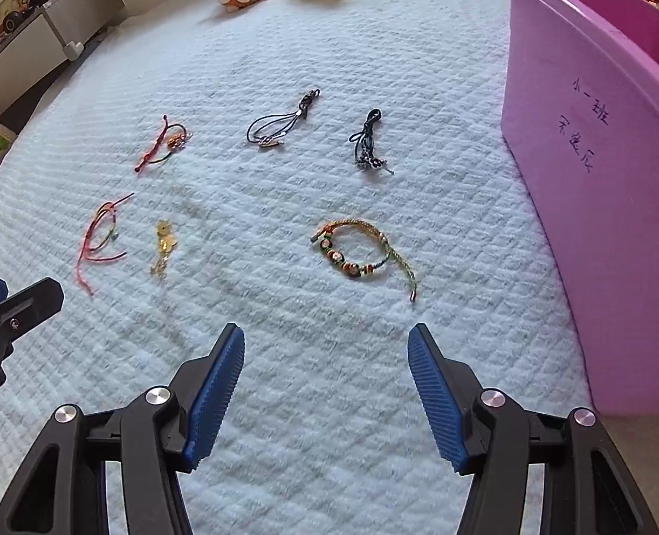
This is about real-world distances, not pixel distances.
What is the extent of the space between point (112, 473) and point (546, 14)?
473 millimetres

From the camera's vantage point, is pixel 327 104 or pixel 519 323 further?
pixel 327 104

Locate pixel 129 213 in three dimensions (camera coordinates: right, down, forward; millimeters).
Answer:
(-225, -59, 321)

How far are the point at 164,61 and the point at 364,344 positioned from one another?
24.91 inches

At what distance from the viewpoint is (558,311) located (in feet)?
0.68

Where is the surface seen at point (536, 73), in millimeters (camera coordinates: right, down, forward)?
(153, -141, 177)

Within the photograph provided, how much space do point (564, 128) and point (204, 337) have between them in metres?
0.30

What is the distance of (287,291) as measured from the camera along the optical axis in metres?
0.25

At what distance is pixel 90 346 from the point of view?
0.25m

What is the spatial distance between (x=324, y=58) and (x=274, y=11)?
0.904 ft

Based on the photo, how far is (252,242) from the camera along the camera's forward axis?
0.27 m

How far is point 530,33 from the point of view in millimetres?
161

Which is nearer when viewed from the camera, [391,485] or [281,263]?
[391,485]

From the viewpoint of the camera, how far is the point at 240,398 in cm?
21.8

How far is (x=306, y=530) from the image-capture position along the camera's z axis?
0.17 meters

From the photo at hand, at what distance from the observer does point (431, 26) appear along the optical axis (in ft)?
1.35

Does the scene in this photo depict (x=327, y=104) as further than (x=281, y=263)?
Yes
